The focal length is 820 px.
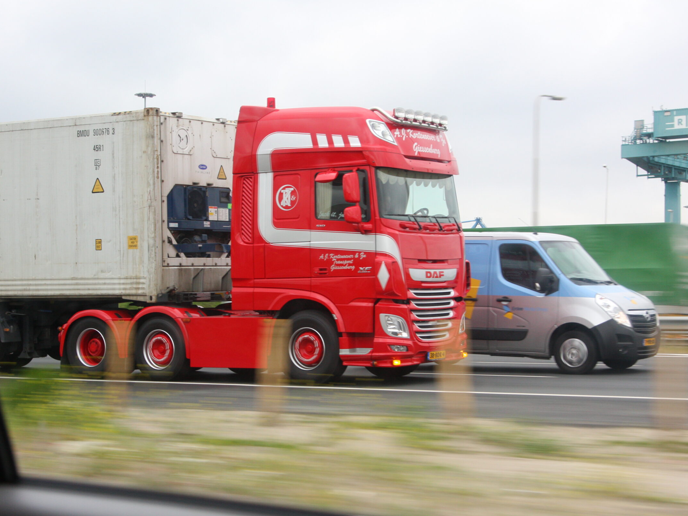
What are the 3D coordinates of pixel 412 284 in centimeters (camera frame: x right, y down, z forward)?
(89, 34, 1084)

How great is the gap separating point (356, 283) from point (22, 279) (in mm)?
5408

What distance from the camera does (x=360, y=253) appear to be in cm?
1073

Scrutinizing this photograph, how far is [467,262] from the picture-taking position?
1216 cm

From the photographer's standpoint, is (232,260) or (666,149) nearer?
(232,260)

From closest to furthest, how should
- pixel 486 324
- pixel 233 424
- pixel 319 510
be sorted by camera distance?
pixel 319 510, pixel 233 424, pixel 486 324

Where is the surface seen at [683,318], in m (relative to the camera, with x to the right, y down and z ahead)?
(6.85, 1.21, 16.73)

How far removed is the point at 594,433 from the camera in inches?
258

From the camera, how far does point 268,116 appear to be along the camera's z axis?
37.1 feet

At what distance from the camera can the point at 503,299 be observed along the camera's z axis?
12809mm

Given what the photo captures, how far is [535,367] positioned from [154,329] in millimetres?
6376

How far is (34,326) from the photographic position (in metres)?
13.1

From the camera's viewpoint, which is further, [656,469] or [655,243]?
[655,243]

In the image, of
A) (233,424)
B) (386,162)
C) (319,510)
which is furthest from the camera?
(386,162)

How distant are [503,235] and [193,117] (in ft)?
17.0

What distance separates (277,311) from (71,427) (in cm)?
623

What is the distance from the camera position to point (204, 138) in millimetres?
12585

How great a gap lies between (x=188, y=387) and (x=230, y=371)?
309cm

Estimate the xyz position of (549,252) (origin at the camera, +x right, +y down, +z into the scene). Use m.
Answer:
(3.17, -0.09, 12.79)

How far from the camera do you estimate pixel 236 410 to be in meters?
8.07

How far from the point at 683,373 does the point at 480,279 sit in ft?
21.5

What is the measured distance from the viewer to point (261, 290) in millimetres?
11244

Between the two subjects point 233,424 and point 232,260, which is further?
point 232,260
